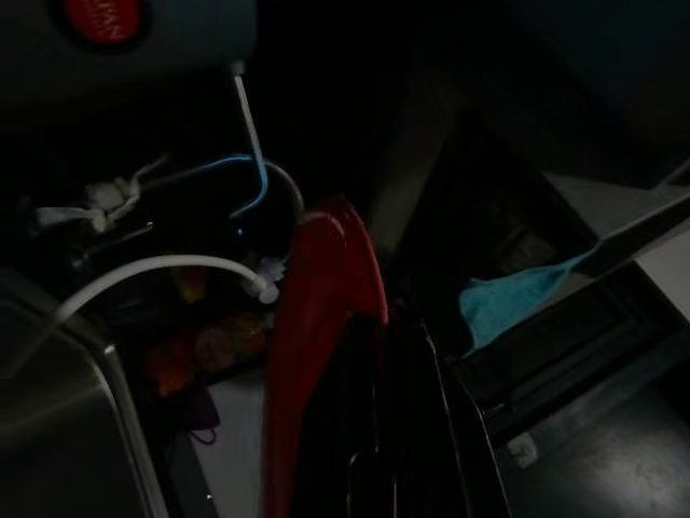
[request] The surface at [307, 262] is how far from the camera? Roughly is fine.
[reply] 201 mm
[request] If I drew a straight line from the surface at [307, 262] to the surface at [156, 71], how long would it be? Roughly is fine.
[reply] 162 mm
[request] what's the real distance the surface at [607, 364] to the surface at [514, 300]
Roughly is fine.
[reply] 690 mm
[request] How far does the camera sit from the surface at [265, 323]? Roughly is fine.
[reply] 772 mm
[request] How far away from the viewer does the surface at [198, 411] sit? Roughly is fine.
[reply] 760 mm
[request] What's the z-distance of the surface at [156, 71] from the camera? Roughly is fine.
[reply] 262 mm
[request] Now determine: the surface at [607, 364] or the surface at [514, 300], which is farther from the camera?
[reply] The surface at [607, 364]
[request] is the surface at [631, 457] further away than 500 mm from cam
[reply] Yes
